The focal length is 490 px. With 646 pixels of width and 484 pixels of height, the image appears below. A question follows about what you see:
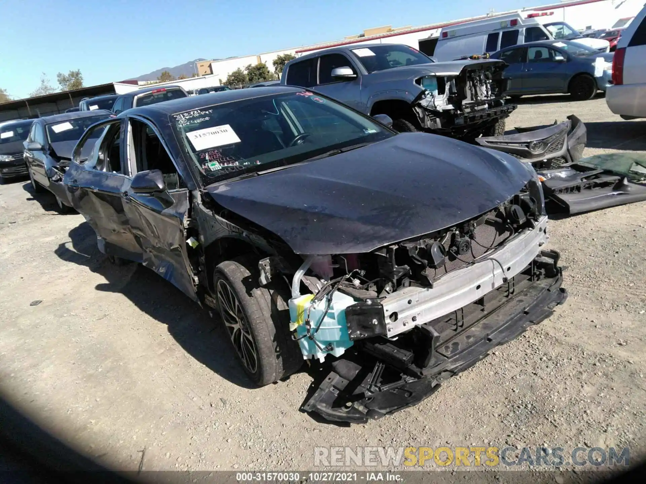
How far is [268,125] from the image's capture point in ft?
12.5

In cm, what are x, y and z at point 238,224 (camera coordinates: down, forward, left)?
(-11, 297, 52)

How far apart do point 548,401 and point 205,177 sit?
8.28ft

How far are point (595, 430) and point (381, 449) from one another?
1.08 metres

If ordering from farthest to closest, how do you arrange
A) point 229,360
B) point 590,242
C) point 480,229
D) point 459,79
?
1. point 459,79
2. point 590,242
3. point 229,360
4. point 480,229

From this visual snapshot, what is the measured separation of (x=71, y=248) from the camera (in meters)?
6.95

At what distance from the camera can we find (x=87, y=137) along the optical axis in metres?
5.77

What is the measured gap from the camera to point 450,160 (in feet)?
10.4

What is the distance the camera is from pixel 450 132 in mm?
7457

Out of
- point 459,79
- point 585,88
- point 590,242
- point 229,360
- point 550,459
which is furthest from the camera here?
point 585,88

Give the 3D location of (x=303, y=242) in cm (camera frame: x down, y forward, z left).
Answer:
(0, 249, 10)

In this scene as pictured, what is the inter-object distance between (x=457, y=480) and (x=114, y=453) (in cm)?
195

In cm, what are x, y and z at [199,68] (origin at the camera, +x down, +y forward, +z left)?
(-2203, 6184, 1575)

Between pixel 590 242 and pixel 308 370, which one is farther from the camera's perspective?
pixel 590 242

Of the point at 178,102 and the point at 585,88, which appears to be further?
the point at 585,88

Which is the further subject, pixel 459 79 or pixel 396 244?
pixel 459 79

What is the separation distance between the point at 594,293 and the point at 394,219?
6.76 feet

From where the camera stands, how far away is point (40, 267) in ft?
20.7

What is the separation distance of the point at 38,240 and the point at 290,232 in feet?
21.6

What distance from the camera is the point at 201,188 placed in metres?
3.28

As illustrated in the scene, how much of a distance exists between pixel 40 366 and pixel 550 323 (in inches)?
154

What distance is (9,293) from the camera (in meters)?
5.60

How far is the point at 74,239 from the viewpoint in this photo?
287 inches
